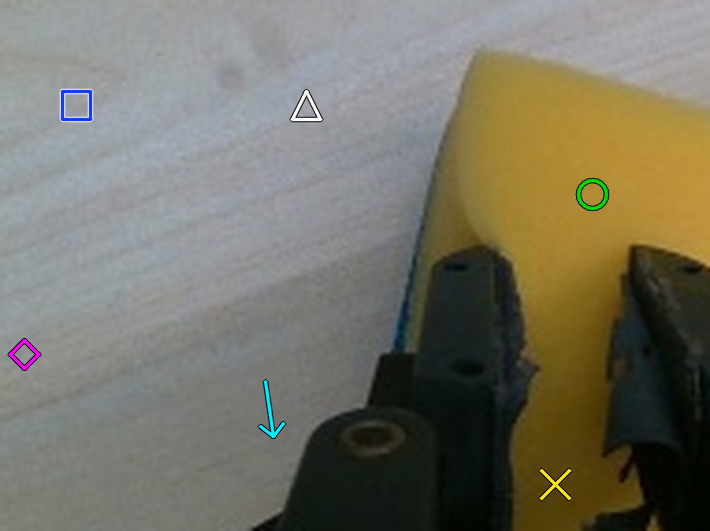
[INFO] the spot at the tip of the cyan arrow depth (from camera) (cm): 13.2
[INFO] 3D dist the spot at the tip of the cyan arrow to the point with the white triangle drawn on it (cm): 5.6
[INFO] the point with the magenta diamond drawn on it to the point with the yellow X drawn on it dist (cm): 8.6
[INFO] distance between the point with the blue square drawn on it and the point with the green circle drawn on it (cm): 8.8
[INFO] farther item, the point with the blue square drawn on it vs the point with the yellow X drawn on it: point with the blue square drawn on it
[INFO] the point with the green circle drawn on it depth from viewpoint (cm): 10.4
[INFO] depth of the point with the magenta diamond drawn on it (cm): 13.5
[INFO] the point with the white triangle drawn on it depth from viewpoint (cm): 14.4
